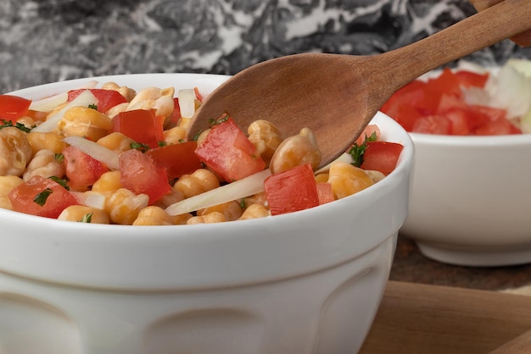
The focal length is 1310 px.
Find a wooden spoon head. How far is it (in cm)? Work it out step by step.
Position in the image: (300, 99)
Opposite edges: (202, 104), (385, 96)
Span in the image = √((385 − 202)² + (104 − 96)²) = 183 px
True span ≈ 5.3 cm
Depth = focal length × true span / span in the image = 1310 × 5.3 / 183 = 37.9 cm
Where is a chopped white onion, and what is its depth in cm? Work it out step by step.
Position in the image: (221, 194)
Opposite edges: (166, 212), (271, 173)
Span in the image = √((271 − 166)² + (212 − 173)²) = 112 px
True span ≈ 2.9 cm
Depth = focal length × true span / span in the image = 1310 × 2.9 / 112 = 33.9 cm
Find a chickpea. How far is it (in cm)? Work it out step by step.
Position in the image: (296, 152)
Opposite edges: (269, 166), (316, 141)
Span in the image = √((316 − 269)² + (166 − 141)²) = 53 px
True span ≈ 1.4 cm
Depth = focal length × true span / span in the image = 1310 × 1.4 / 53 = 34.6 cm
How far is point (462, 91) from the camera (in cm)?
52.1
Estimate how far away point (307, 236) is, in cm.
31.0
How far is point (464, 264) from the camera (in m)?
0.488
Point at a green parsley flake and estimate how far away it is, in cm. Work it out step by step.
Position in the image: (360, 150)
Opposite edges: (352, 163), (373, 132)
Span in the image = √((373 − 352)² + (163 − 132)²) = 37 px
True span ≈ 1.1 cm
Depth = focal length × true span / span in the image = 1310 × 1.1 / 37 = 38.9 cm
